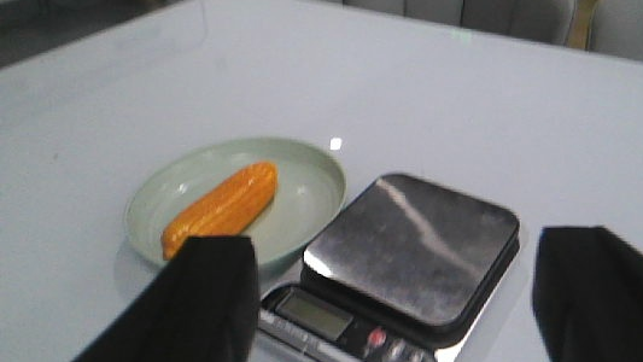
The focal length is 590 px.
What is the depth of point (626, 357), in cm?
8.2
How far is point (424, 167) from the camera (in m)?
0.624
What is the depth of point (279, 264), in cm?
47.5
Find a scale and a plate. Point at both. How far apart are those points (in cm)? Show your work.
Scale: pixel (381, 303), depth ≈ 41.2 cm
Plate: pixel (309, 197), depth ≈ 56.8 cm
Offset in the image plane ≈ 8.6 cm
Depth offset = 56.8 − 41.2 = 15.6 cm
Total distance = √(offset in the image plane² + depth offset²) = √(8.6² + 15.6²) = 17.8 cm
